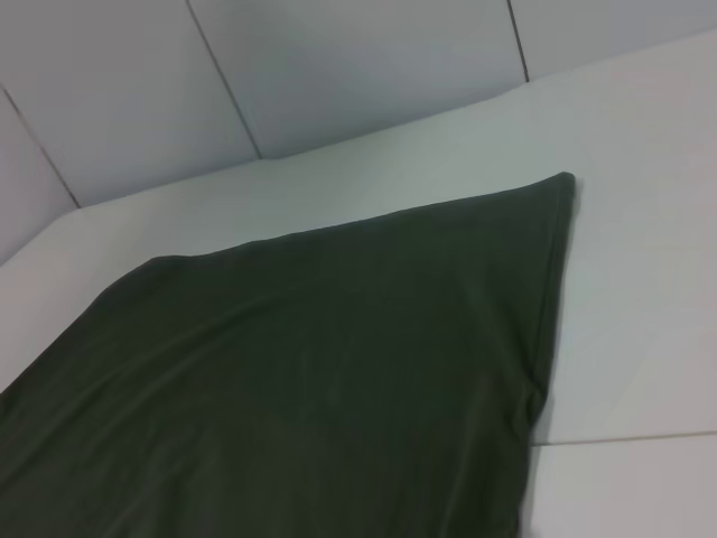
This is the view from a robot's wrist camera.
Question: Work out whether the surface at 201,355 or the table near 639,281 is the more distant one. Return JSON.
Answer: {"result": "surface at 201,355"}

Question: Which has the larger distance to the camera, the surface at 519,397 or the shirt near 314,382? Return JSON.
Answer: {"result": "shirt near 314,382"}

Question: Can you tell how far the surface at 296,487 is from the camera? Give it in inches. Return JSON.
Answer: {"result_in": 15.6}

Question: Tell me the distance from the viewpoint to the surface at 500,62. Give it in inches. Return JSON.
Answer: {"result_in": 32.5}

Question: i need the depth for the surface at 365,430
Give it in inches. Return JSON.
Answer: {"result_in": 16.4}

